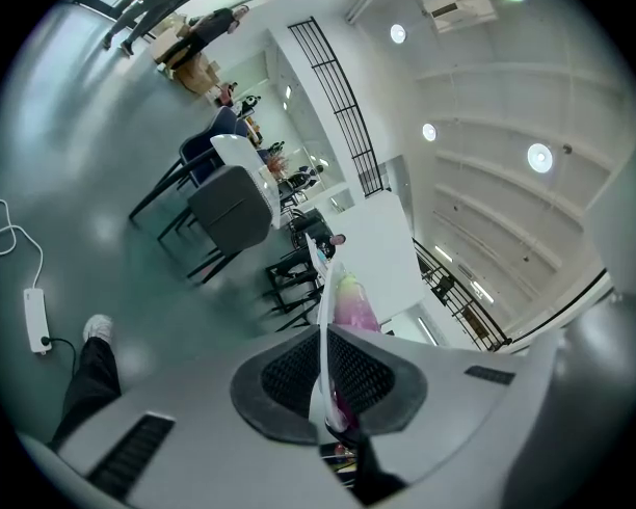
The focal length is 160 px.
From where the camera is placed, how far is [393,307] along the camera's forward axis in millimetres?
2848

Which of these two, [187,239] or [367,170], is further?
[367,170]

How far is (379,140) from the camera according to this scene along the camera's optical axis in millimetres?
4538

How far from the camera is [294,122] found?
21.239 ft

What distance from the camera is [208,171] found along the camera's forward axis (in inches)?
37.32

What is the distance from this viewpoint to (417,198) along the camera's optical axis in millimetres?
6193

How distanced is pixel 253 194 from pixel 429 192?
8088mm

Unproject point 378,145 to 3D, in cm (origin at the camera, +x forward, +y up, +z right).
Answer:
(465.4, 382.6, 213.6)

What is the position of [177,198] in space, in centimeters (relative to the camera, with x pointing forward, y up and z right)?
(111.8, 50.2, -129.6)

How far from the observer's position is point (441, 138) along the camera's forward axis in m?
4.15

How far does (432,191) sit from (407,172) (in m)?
1.86

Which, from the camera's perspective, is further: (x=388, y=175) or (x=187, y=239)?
(x=388, y=175)

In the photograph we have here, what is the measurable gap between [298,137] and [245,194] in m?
9.28

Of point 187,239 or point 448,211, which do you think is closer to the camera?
point 187,239

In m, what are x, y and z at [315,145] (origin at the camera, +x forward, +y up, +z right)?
(5.929, 4.663, -0.123)

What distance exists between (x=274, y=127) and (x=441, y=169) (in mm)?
8412

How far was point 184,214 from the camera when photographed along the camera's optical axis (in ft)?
2.53

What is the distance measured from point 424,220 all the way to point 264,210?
8637 millimetres

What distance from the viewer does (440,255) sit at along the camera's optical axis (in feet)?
24.03

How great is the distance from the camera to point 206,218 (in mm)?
737

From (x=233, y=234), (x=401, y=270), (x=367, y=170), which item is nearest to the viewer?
(x=233, y=234)

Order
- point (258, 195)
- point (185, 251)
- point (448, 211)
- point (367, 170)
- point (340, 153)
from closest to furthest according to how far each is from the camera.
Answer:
point (258, 195) < point (185, 251) < point (340, 153) < point (367, 170) < point (448, 211)

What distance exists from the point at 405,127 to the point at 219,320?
7.19m
